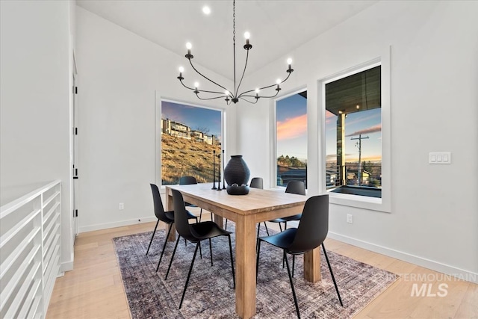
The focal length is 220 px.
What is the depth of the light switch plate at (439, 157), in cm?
221.3
